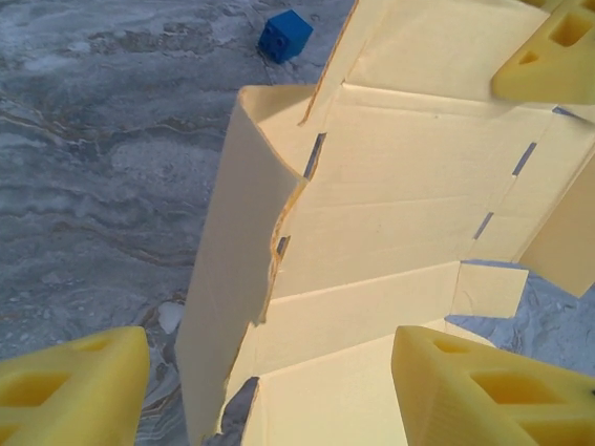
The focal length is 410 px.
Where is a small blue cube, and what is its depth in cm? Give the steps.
Location: (284, 35)
Edge pixels: (265, 55), (302, 18)
Size in the image = √((302 - 265)² + (55 - 18)²) = 52 px
Physical size ≈ 5.2 cm
Distance from the camera = focal length × physical size / size in the image = 410 × 5.2 / 52 = 41.0 cm
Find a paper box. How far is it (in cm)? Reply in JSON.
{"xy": [396, 205], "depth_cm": 18.5}
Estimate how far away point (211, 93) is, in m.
0.364
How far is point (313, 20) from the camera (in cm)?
47.5
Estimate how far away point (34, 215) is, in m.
0.261
